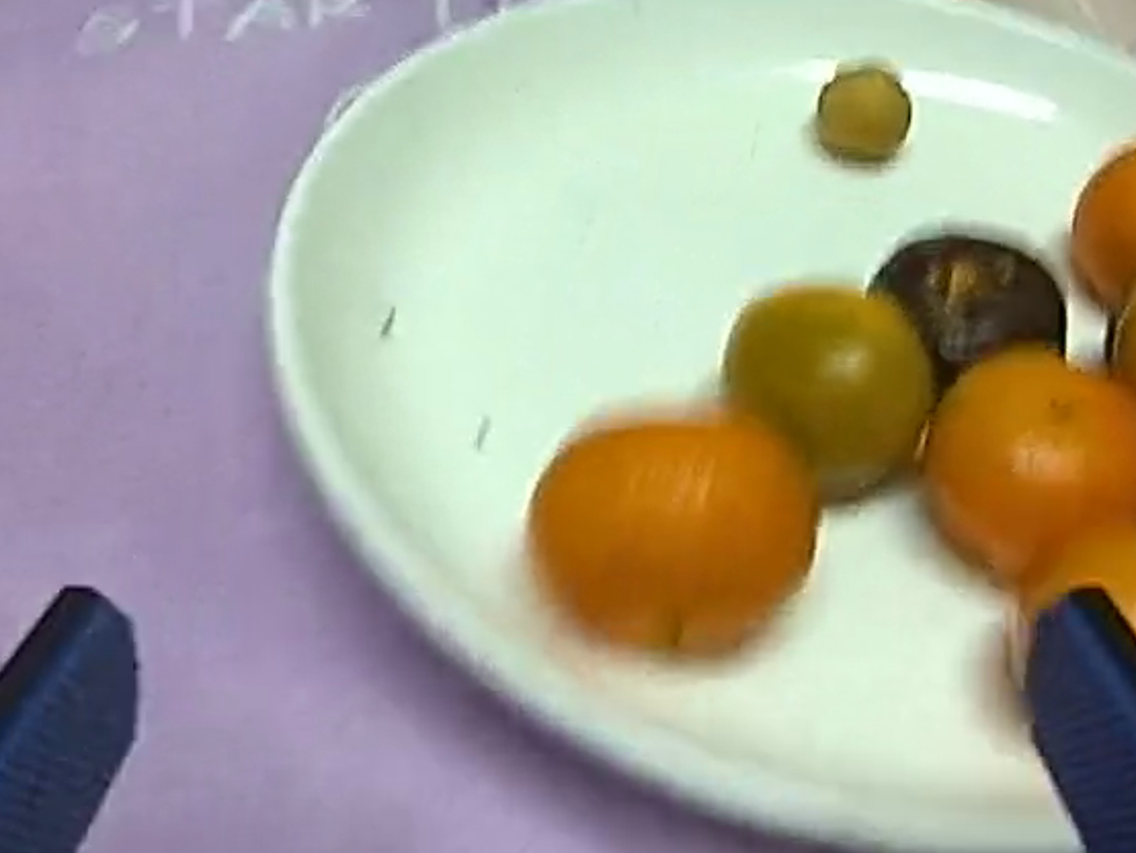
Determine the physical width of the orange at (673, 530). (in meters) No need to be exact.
0.05 m
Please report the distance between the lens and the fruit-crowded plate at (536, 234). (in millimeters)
290 mm
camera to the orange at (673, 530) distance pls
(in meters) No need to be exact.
0.18 m
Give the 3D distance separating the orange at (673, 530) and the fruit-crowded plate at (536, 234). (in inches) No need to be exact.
5 in
